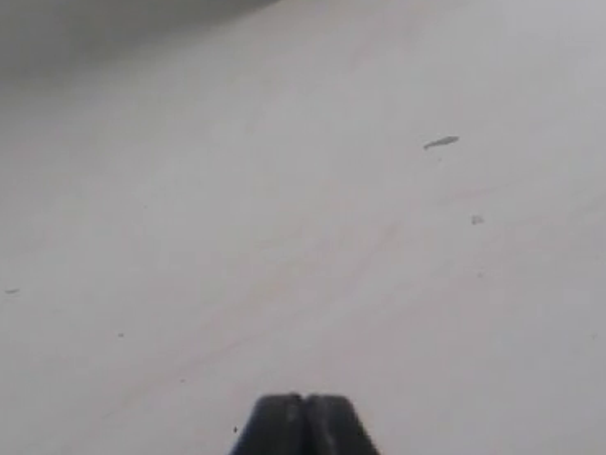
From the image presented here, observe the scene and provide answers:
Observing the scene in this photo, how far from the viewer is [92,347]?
0.926ft

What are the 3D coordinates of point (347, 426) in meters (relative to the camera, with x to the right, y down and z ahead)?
(0.006, 0.026, 0.105)

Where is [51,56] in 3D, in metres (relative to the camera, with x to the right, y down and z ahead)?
(-0.089, -0.061, 0.290)

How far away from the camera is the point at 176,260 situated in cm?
28.9

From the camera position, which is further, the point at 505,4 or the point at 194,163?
the point at 505,4

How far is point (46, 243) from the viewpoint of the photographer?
28.4 centimetres

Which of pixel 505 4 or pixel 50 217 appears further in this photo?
pixel 505 4

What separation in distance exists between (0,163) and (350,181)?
0.408 feet

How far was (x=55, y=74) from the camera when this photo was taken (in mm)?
290

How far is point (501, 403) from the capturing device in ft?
0.981

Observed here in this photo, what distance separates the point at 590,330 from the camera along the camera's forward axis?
1.004 feet

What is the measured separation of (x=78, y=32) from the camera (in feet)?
0.959

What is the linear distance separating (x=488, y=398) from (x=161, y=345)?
121mm

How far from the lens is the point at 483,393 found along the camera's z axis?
0.298m

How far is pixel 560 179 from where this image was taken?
311 millimetres

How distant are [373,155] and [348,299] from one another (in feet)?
0.180

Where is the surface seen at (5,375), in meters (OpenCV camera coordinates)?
(-0.102, 0.051, 0.278)

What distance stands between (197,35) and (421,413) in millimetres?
161

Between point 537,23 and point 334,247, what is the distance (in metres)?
0.118

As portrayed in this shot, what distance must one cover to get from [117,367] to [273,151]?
0.312 ft
